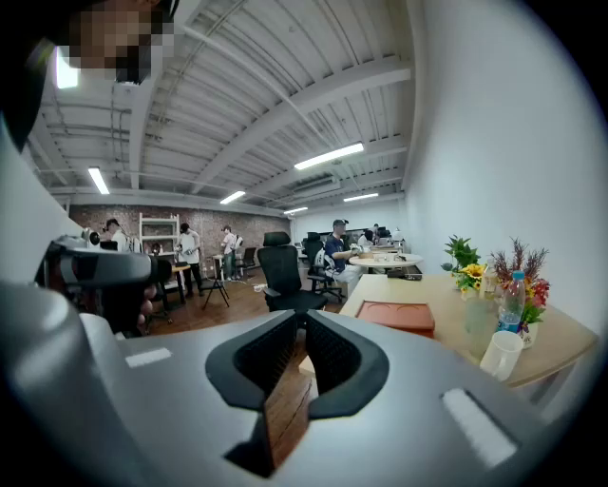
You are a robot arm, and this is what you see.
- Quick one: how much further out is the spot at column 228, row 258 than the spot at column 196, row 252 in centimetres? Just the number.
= 117
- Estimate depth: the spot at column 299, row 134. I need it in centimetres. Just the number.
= 250
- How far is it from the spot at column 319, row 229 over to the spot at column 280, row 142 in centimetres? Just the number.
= 368
